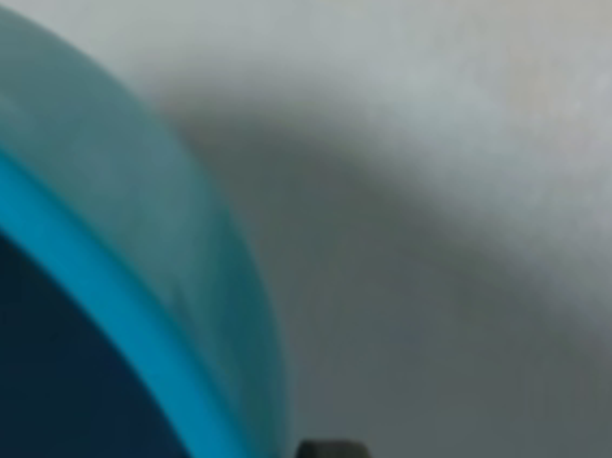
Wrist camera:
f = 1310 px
From the camera's viewpoint, the farther of the surface at (154, 33) and the surface at (3, 361) is the surface at (154, 33).
distance from the surface at (597, 35) to the surface at (453, 327) is roughly 4.7 cm
Seen from the camera, the surface at (500, 169) lies at a depth of 19.0 cm.
